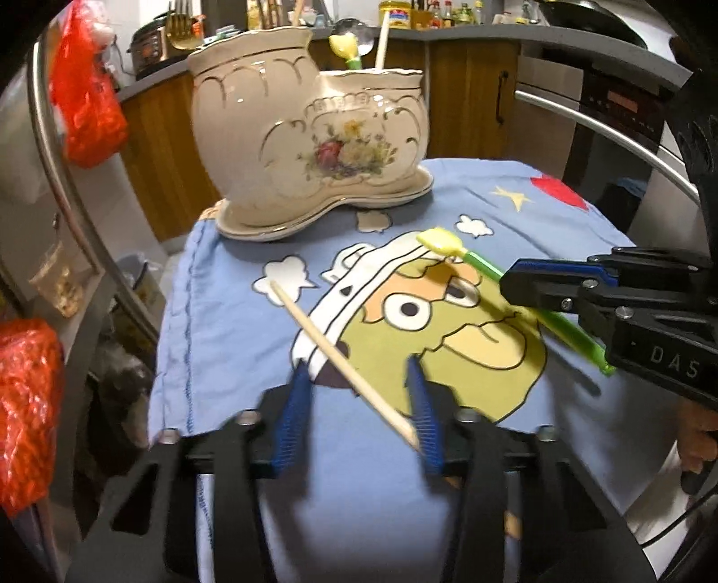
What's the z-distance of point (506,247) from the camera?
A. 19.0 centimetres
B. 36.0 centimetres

A. 19.0 centimetres

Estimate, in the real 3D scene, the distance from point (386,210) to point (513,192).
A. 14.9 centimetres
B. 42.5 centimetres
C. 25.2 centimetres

A. 14.9 centimetres

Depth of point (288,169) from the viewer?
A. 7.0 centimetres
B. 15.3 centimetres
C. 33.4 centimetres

B. 15.3 centimetres

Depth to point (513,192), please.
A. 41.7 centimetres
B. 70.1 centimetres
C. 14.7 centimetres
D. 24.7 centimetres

D. 24.7 centimetres

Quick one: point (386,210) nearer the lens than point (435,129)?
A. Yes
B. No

A. Yes

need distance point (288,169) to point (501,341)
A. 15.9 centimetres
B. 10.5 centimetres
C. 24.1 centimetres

A. 15.9 centimetres

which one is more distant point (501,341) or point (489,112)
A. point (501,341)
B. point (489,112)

B. point (489,112)

